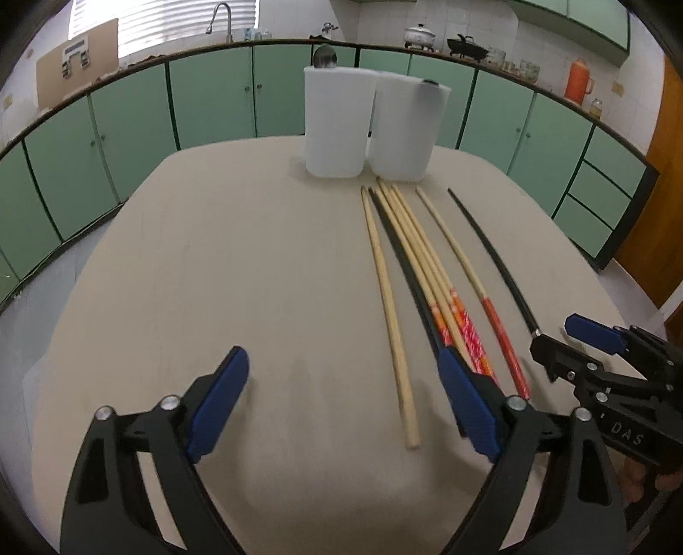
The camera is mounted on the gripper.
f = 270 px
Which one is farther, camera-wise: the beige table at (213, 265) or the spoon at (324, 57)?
The spoon.
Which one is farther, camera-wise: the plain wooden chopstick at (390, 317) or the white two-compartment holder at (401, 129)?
The white two-compartment holder.
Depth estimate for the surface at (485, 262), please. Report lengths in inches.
7.8 inches.
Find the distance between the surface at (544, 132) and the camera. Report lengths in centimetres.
92.7 centimetres.
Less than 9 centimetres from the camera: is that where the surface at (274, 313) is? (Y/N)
N.
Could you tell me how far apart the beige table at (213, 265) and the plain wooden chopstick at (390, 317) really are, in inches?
5.0 inches.
